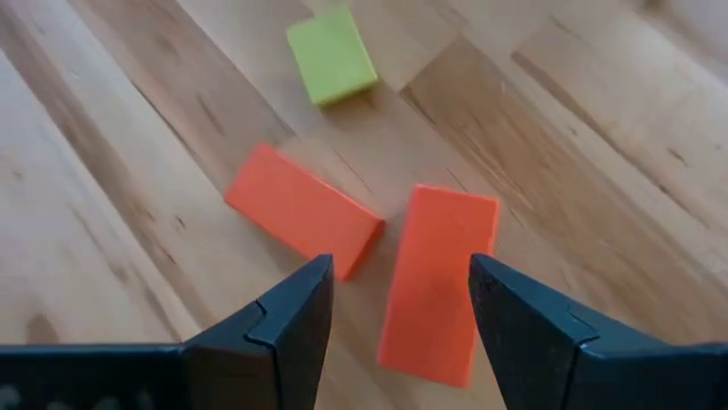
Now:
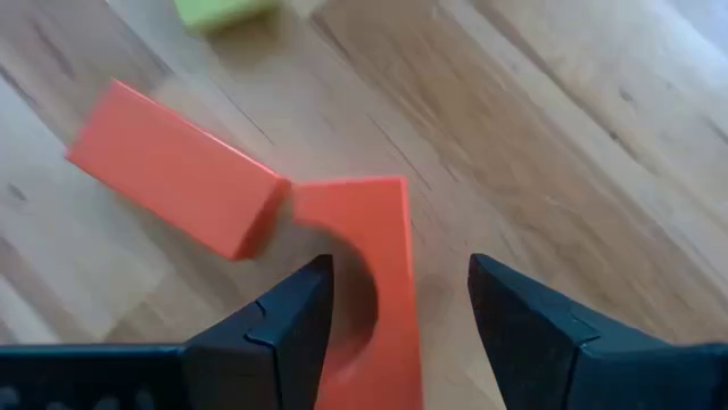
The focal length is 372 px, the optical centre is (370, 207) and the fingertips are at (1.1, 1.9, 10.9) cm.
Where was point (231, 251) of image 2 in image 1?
[343, 274]
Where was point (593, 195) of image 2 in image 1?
[645, 241]
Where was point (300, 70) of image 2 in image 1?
[394, 132]
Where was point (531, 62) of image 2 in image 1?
[588, 126]
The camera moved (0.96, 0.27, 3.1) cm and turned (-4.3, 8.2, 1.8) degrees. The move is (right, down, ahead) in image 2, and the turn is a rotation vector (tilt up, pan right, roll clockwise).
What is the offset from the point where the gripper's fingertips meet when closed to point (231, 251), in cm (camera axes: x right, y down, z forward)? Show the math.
Match in image 1: (343, 274)
Lens distortion: small
Corrected for the turn = (343, 274) rotated by (4.3, -8.2, -1.8) degrees = (291, 248)
Parallax in x = 291 − 231 = 60 px
Pixels from centre = 291 − 370 = -79 px
Depth = (focal length × move right − pixels from centre × move ahead) / parallax = (372 × 0.96 − (-79) × 3.1) / 60 = (357.12 − (-244.9)) / 60 = 602.02 / 60 = 10.0 cm
Right of the camera = (x − centre x) × depth / focal length = (231 − 370) × 10.0 / 372 = -3.7 cm
Down from the camera = (y − centre y) × depth / focal length = (251 − 207) × 10.0 / 372 = 1.2 cm
From the fingertips = (right, down, depth) − fingertips = (-3.7, 1.2, 10.0) − (1.1, 1.9, 10.9) = (-4.8, -0.7, -0.9) cm
If I closed now, would that point be between the fingertips? maybe
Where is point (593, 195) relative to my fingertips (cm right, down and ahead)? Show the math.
Match in image 1: (645, 241)
Lens distortion: small, but the shift is too small to rely on once the turn is undone
Depth ≈ 11.9 cm
Right of the camera = (x − centre x) × depth / focal length = (593 − 370) × 11.9 / 372 = 7.1 cm
Down from the camera = (y − centre y) × depth / focal length = (195 − 207) × 11.9 / 372 = -0.4 cm
From the fingertips = (right, down, depth) − fingertips = (7.1, -0.4, 11.9) − (1.1, 1.9, 10.9) = (6.0, -2.3, 1.0) cm
If I closed now, would that point be between the fingertips? no
